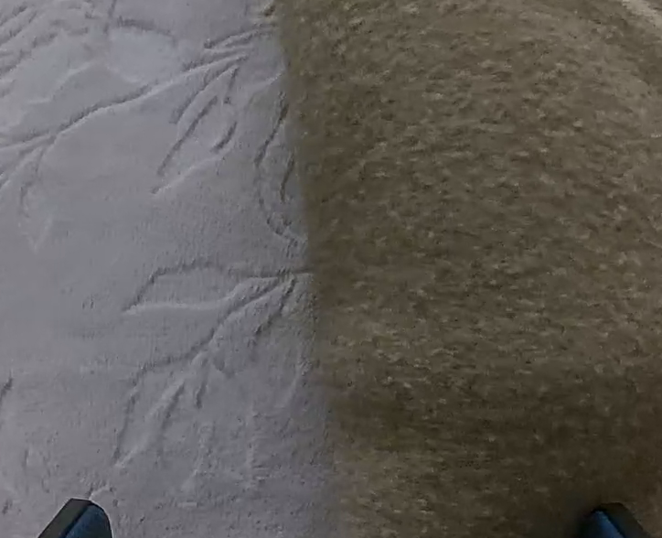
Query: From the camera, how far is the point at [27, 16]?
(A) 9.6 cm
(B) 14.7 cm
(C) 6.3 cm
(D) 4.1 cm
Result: (B) 14.7 cm
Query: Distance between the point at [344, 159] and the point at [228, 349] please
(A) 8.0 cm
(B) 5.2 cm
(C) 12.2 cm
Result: (B) 5.2 cm
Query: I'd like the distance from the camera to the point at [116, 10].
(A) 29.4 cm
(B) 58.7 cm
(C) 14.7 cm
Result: (C) 14.7 cm
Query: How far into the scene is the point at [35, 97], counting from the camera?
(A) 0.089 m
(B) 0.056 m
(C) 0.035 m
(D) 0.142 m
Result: (D) 0.142 m
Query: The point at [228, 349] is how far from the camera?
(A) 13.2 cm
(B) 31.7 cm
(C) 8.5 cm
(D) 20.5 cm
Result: (A) 13.2 cm
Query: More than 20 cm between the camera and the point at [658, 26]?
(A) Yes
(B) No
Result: (B) No
